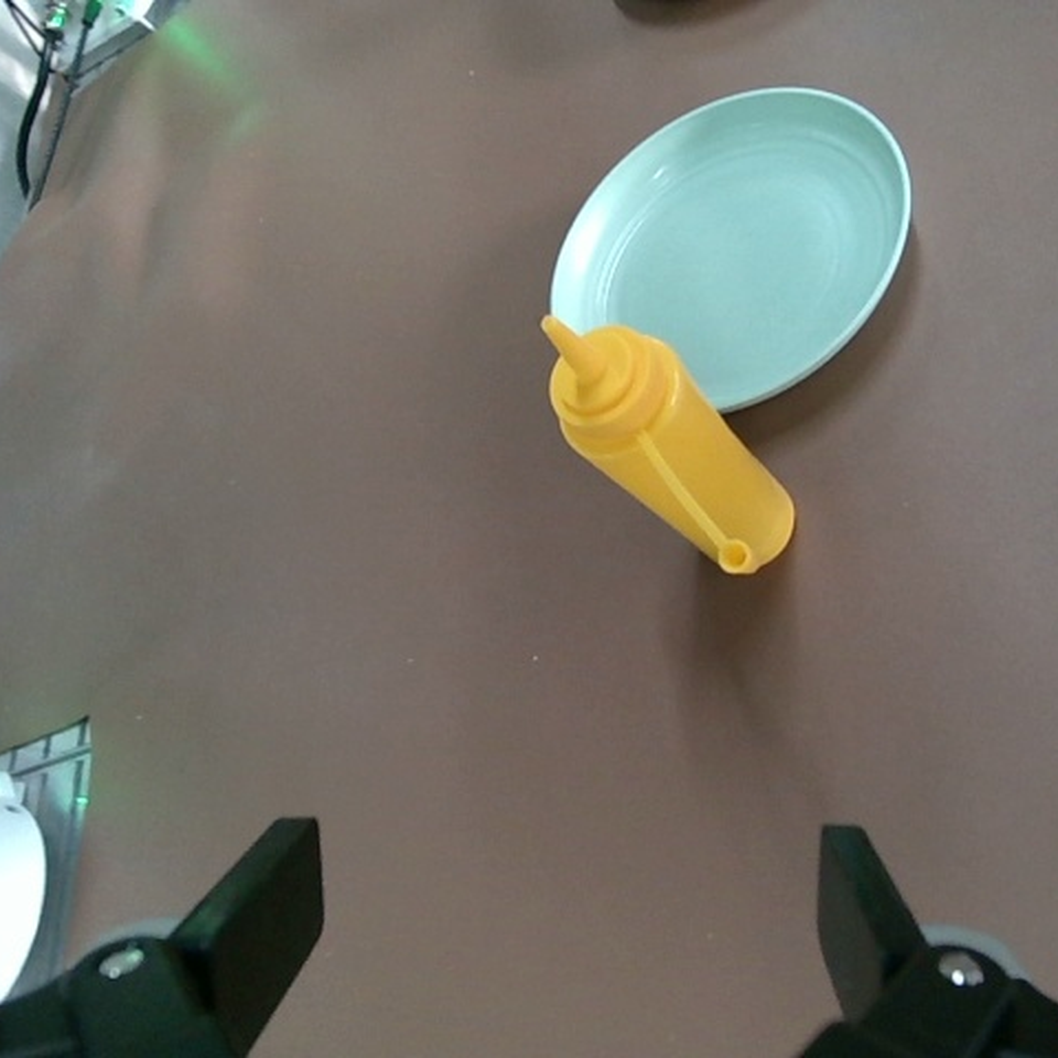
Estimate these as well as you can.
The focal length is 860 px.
Query: Does the yellow squeeze bottle measure less than 0.06 m from side to side?
Result: Yes
Query: Identify whichever of the round mint-green plastic plate and the yellow squeeze bottle lies farther from the camera. Reply in plain English.
Result: The round mint-green plastic plate is farther.
Query: how far is it the yellow squeeze bottle at (631, 408) to the round mint-green plastic plate at (743, 241)
Report lengths in meters. Reply in plain English.
Result: About 0.231 m.
